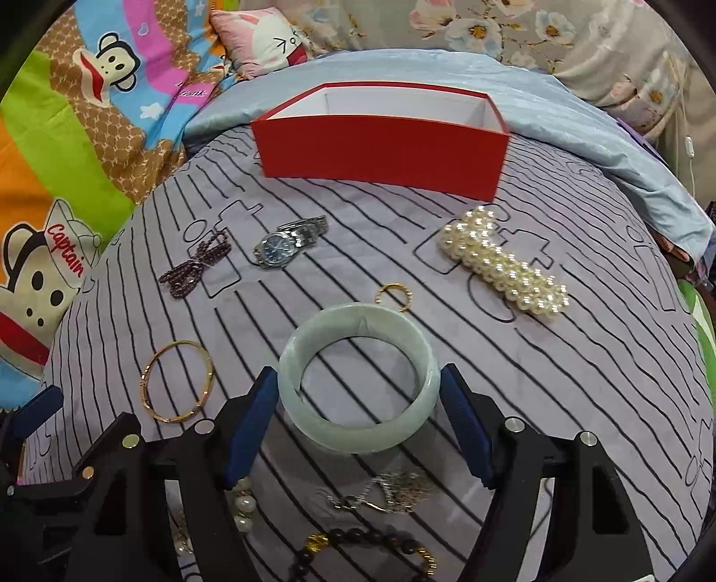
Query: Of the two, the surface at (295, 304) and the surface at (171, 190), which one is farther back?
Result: the surface at (171, 190)
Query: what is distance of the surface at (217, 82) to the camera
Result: 49.1 cm
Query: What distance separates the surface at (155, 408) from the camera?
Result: 12.9 cm
